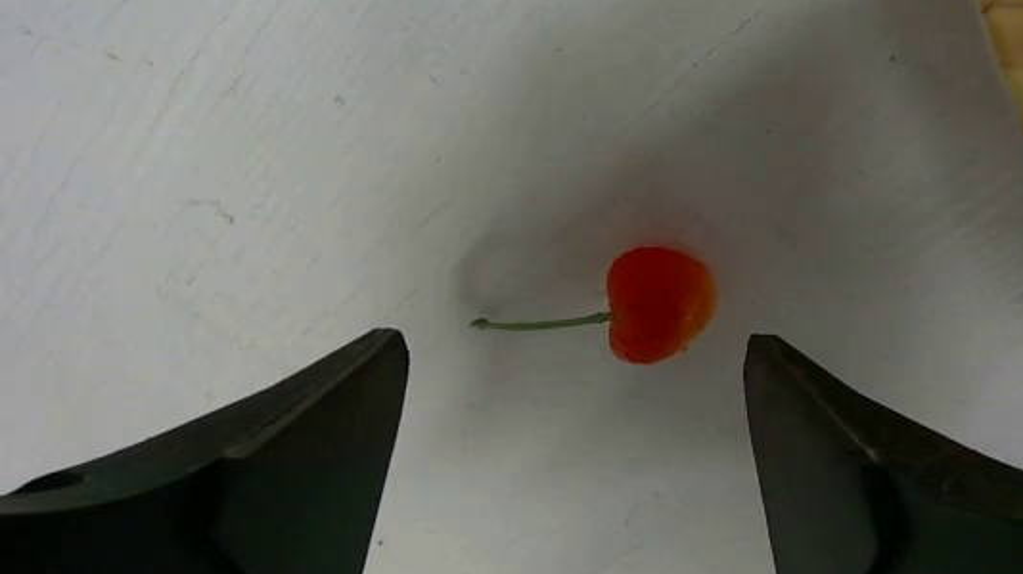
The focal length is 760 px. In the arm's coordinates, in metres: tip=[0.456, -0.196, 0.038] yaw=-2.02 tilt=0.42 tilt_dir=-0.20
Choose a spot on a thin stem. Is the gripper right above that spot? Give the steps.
Thin stem: pixel (598, 316)
Spot straight below the gripper: (586, 294)
Gap right in the picture ≈ 0.004 m
Gap up in the picture ≈ -0.005 m
Picture right, in the arm's axes = (cos(yaw), sin(yaw)) = (cos(-2.02), sin(-2.02)) = (-0.434, -0.901)
Picture up, in the arm's axes = (-sin(yaw), cos(yaw)) = (0.901, -0.434)
Move = gap right × picture right + gap up × picture up = 0.004 × (-0.434, -0.901) + (-0.005) × (0.901, -0.434) = (-0.006, -0.001) m
Goal = tip + move = (0.456, -0.196) + (-0.006, -0.001) = (0.450, -0.197) m
Length of the move = √((-0.006)² + (-0.001)²) = 0.006 m
Lined up (within 0.02 m)? 0.006 < 0.02, so yes
